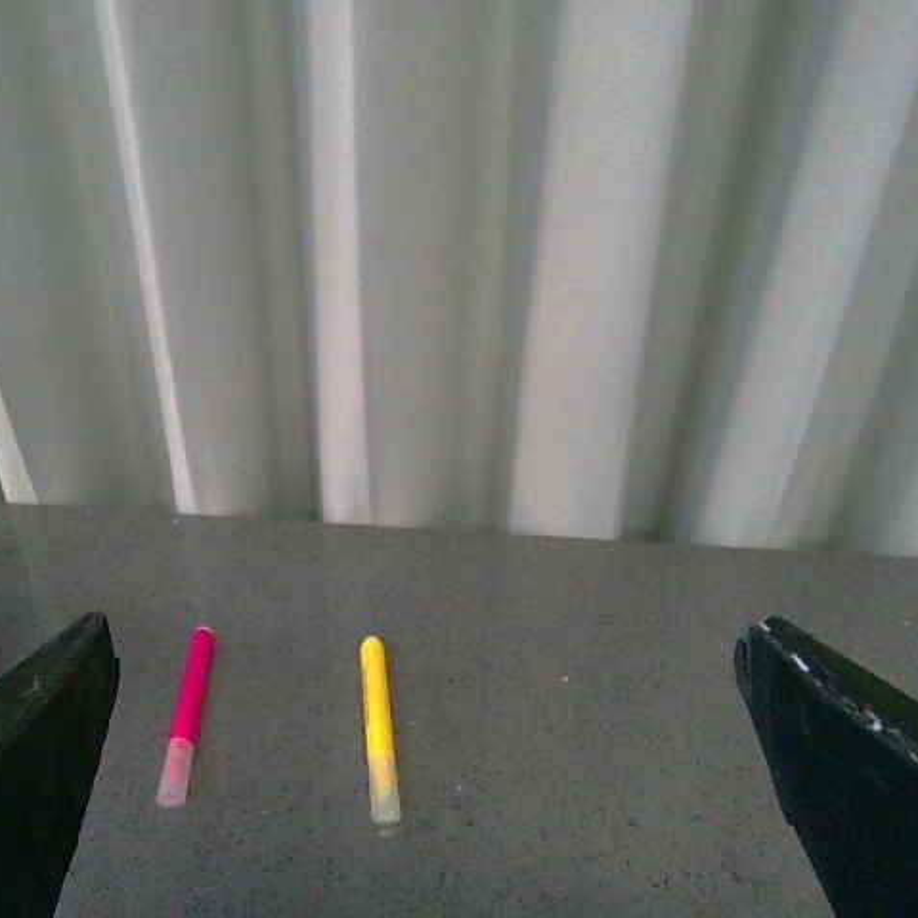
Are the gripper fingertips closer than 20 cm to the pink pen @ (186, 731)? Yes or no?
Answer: no
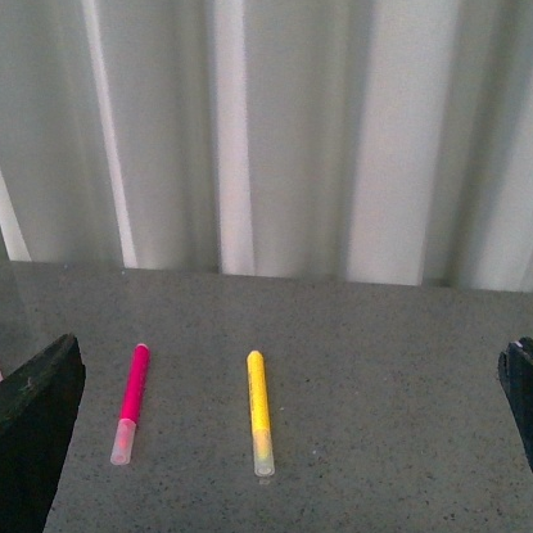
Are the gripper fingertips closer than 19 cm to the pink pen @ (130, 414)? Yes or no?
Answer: no
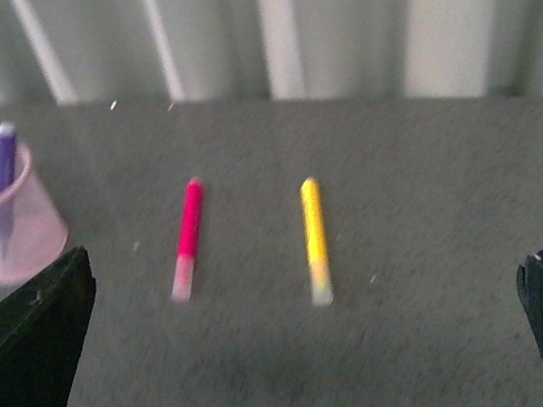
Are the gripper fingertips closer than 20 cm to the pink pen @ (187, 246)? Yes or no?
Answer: no
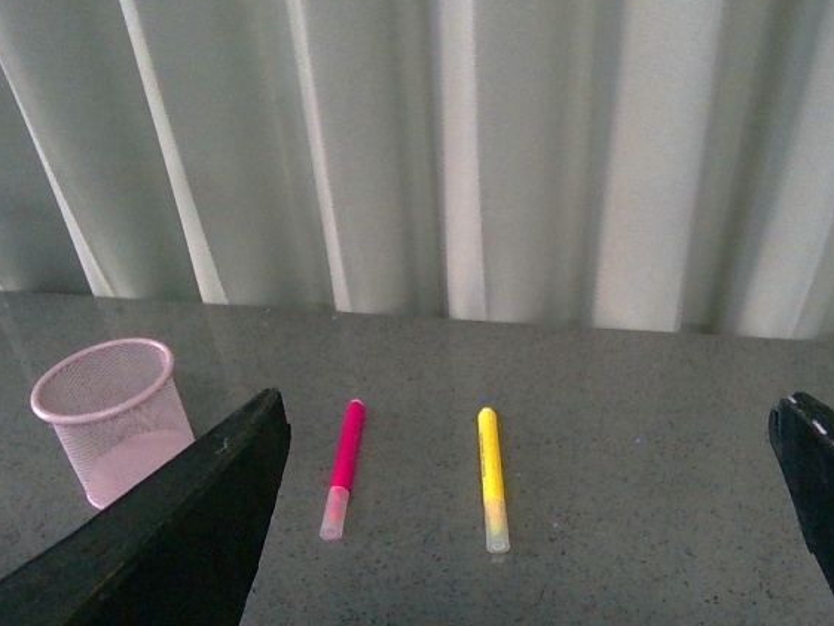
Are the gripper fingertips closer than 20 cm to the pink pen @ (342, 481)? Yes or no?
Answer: no
